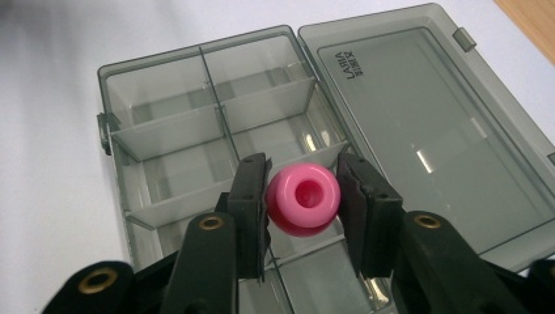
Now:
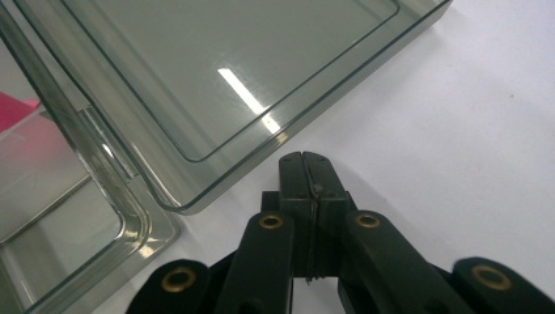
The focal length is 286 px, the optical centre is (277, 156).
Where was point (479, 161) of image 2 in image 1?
out of view
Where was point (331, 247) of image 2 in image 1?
on the gripper
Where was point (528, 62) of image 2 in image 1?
out of view
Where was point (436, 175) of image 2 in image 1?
out of view
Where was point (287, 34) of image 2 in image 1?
[474, 193]
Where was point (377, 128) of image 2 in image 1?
hidden
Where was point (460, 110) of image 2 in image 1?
out of view
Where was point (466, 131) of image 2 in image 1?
out of view
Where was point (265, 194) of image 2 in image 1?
on the gripper
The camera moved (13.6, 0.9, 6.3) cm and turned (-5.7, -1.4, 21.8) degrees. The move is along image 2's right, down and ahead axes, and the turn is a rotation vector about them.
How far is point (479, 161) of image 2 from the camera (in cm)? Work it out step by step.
Same point in image 1: out of view, so can't triangulate
Depth: about 10.8 cm
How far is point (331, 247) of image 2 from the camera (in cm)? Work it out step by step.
Same point in image 1: it moves with the camera, so can't triangulate
Depth: about 7.6 cm
